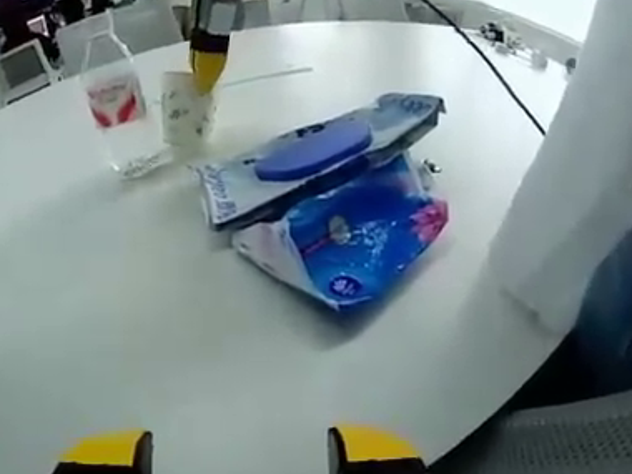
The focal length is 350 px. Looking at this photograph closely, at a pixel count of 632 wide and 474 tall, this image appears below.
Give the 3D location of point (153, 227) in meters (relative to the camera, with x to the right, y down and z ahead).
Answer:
(-0.134, -0.010, 0.271)

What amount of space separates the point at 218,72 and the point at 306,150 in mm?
116

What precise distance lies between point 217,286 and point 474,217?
8.97 inches

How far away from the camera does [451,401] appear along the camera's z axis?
0.566ft

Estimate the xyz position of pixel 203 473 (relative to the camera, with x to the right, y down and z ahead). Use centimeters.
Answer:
(-5.0, 11.5, 13.7)

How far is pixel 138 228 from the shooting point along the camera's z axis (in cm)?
26.9

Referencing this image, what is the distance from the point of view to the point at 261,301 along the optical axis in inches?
8.60

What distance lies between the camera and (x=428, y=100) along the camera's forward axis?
274mm

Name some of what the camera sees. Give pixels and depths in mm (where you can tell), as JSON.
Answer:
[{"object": "paper cup", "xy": [183, 118], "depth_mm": 326}, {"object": "black cable", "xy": [446, 24]}, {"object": "round white table", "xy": [64, 315], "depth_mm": 198}, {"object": "clear water bottle", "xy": [122, 107]}, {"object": "grey mesh chair", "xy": [579, 448]}]

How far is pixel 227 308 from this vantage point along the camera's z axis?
8.38 inches

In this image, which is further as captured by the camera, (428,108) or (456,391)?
(428,108)

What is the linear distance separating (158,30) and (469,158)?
3.946 ft

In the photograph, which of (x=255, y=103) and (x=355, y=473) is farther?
(x=255, y=103)

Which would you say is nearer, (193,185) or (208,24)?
(208,24)

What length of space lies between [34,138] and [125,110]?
361mm

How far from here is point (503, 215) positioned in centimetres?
30.0

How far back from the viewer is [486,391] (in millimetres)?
177

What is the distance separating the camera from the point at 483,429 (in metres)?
0.161
